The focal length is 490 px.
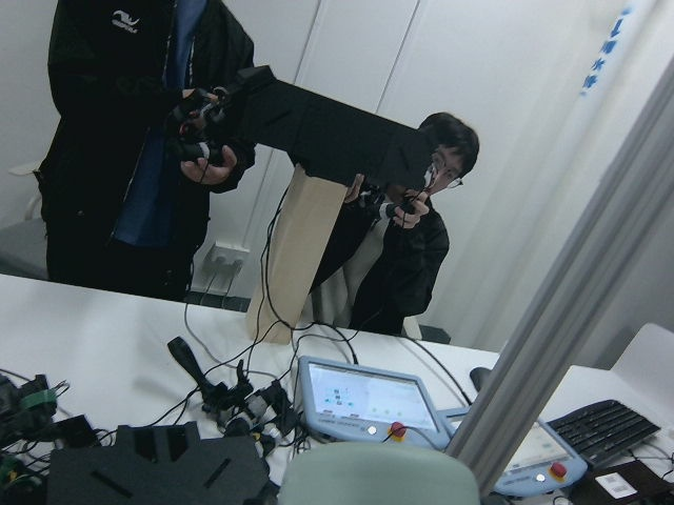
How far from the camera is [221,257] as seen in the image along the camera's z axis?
2.339m

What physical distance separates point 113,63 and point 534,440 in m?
1.268

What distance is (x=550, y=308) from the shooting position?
0.447 meters

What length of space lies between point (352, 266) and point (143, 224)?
58.3 cm

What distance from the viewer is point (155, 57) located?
1.154m

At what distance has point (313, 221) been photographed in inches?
39.30

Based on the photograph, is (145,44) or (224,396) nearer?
(224,396)

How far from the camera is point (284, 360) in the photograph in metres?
1.067

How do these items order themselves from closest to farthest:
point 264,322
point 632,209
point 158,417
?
point 632,209
point 158,417
point 264,322

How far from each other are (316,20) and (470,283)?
157.3cm

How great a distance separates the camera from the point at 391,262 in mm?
1298

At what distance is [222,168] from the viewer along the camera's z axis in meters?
1.202

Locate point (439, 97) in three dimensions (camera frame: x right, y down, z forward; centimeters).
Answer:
(48.1, -74.6, 230.9)

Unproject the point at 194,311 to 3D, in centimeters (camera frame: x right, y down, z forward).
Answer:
(-32.7, 12.9, 111.9)

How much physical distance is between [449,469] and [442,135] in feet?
3.895

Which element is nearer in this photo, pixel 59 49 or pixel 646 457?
pixel 59 49

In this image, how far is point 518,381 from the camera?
473 millimetres

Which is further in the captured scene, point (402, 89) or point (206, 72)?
point (402, 89)

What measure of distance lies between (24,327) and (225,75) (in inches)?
29.53

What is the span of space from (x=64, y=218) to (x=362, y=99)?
4.613 feet

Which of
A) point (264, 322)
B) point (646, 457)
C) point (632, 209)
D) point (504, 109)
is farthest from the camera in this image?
point (504, 109)

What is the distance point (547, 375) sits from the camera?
0.479 meters

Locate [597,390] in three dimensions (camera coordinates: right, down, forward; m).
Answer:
(0.780, 0.407, 1.466)
